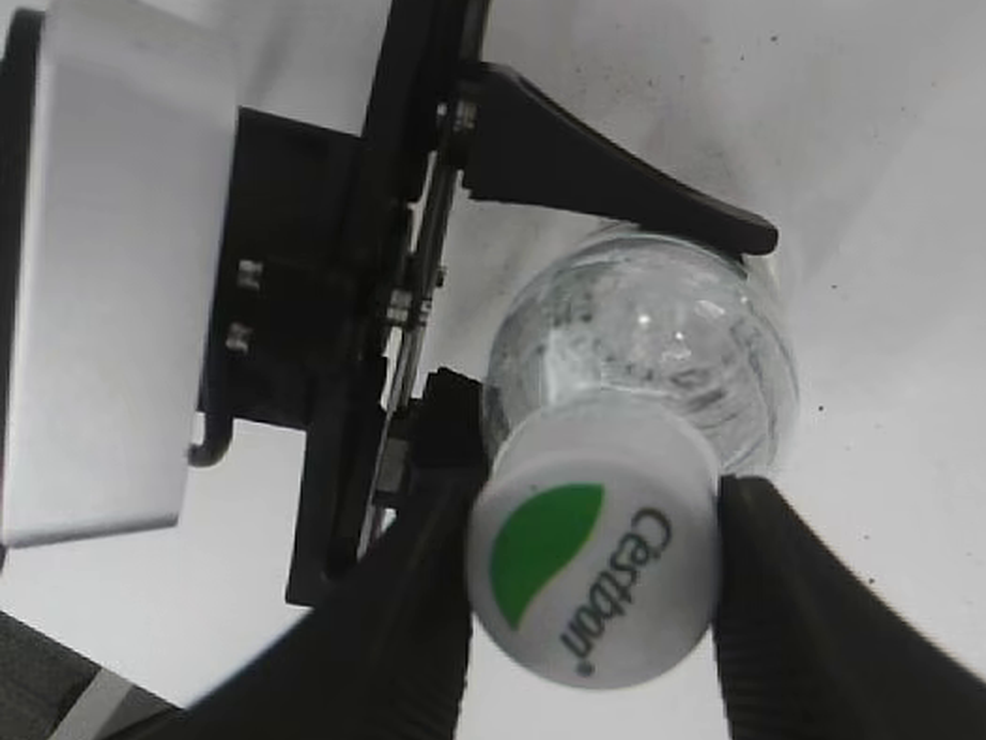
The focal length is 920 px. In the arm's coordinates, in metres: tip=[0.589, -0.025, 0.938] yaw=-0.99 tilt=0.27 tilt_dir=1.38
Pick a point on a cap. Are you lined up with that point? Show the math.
Cap: at (592, 573)
Spot straight below the gripper: (596, 549)
Gap right in the picture ≈ 0.002 m
Gap up in the picture ≈ 0.005 m, after correcting for the viewing angle (in raw pixels, the point is below the landing spot)
Picture right, in the arm's axes = (cos(yaw), sin(yaw)) = (cos(-0.99), sin(-0.99)) = (0.549, -0.836)
Picture up, in the arm's axes = (-sin(yaw), cos(yaw)) = (0.836, 0.549)
Move = gap right × picture right + gap up × picture up = 0.002 × (0.549, -0.836) + 0.005 × (0.836, 0.549) = (0.005, 0.001) m
New position = tip + move = (0.589, -0.025) + (0.005, 0.001) = (0.594, -0.024) m
Length of the move = √(0.005² + 0.001²) = 0.005 m
Lined up (within 0.02 m)? 0.005 < 0.02, so yes
